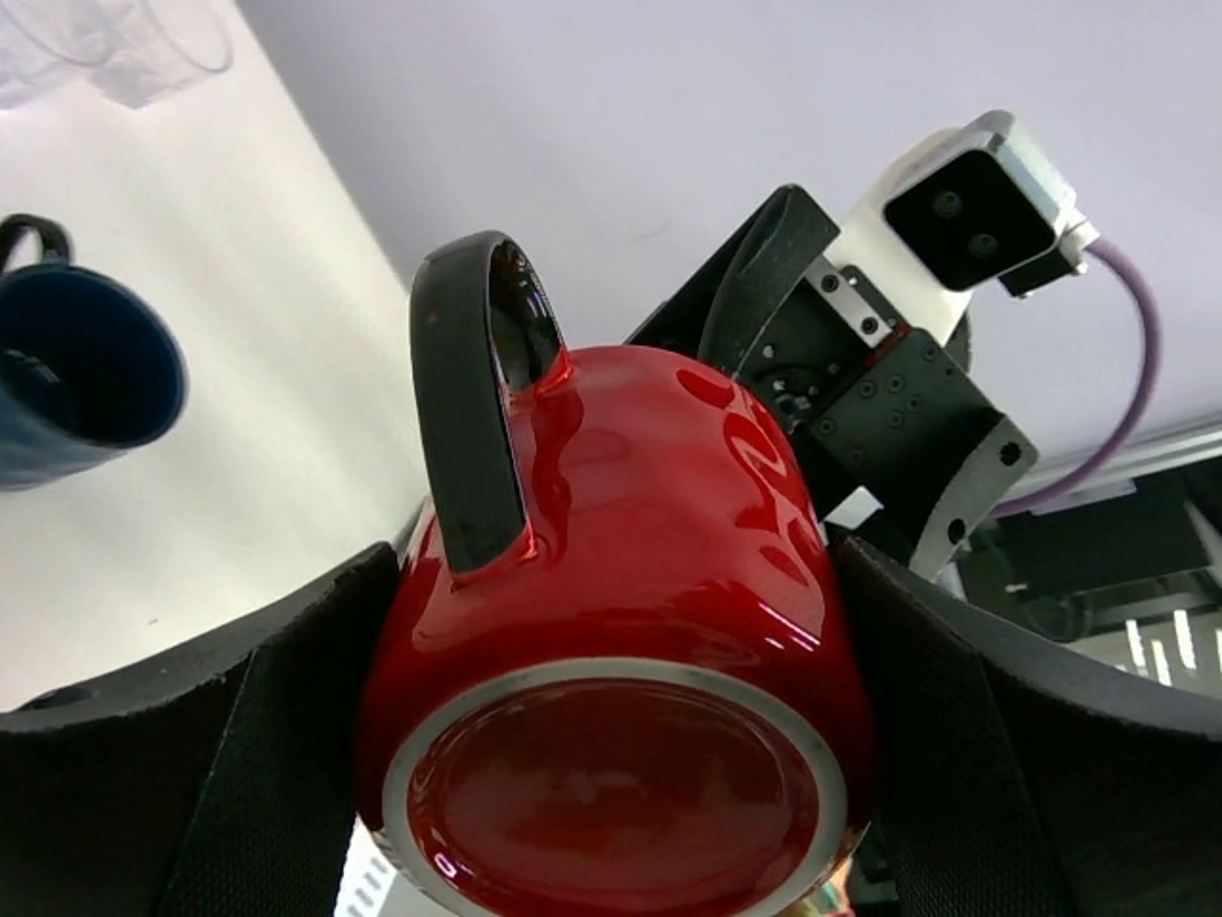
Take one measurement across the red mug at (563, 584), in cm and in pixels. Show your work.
True size ≈ 6.7 cm
Edges: (408, 565), (844, 620)
Apparent size = sqrt((844 - 408)^2 + (620 - 565)^2) = 439 px
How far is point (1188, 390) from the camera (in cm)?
73.5
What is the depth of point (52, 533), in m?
0.377
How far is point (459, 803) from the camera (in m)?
0.112
